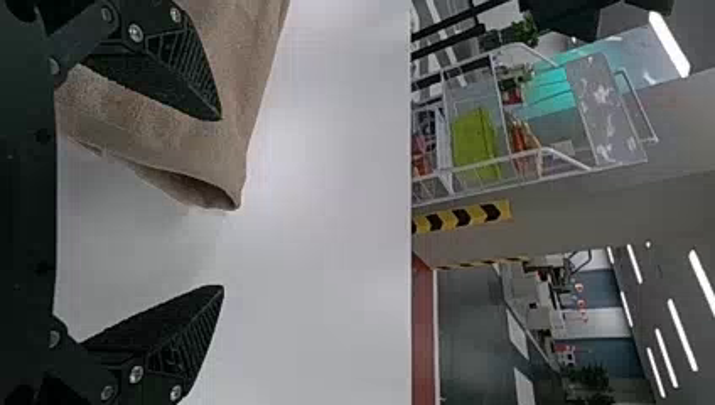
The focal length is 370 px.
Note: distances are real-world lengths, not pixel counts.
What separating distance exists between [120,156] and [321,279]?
9.40 inches

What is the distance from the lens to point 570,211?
224.3 centimetres

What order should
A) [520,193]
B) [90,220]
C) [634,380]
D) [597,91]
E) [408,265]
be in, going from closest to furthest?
[90,220] < [408,265] < [597,91] < [520,193] < [634,380]

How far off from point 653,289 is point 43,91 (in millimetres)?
10066

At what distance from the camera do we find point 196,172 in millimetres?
243

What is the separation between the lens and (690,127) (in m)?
1.969

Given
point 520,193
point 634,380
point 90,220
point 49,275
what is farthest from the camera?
point 634,380

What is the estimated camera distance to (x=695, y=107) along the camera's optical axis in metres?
2.006

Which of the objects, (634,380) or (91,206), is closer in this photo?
(91,206)

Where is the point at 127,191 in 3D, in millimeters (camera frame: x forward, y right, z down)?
(237, -154, -6)

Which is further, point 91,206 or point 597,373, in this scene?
point 597,373

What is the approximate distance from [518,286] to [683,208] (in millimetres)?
4737

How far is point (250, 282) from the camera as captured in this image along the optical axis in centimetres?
31.4

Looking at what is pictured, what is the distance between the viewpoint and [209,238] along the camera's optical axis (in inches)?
11.29

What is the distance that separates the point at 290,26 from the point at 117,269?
350mm

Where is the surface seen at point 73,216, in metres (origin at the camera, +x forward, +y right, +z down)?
(0.207, -0.166, 0.009)

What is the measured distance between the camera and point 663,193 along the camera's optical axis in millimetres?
2004

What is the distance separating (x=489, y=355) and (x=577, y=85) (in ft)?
11.878

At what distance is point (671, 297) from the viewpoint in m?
6.752

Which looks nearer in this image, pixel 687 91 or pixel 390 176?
pixel 390 176

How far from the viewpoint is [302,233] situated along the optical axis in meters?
0.391

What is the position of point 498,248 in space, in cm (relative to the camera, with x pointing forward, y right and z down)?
(274.2, 101.5, 35.9)

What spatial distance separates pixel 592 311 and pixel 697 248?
729.9 cm
